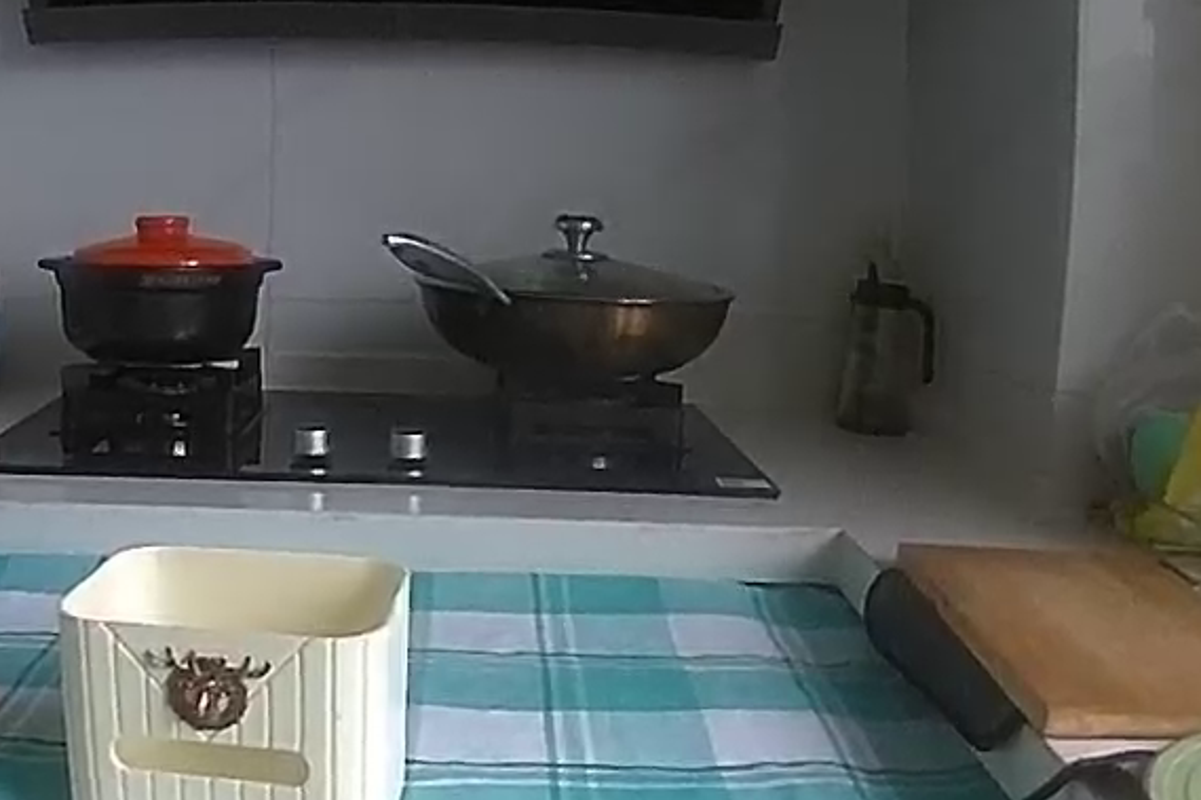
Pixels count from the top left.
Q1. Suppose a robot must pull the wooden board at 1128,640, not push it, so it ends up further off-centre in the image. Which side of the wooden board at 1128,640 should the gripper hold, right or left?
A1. Right

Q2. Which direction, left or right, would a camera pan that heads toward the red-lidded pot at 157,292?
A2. Left

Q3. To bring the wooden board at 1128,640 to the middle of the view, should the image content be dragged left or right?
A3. Left

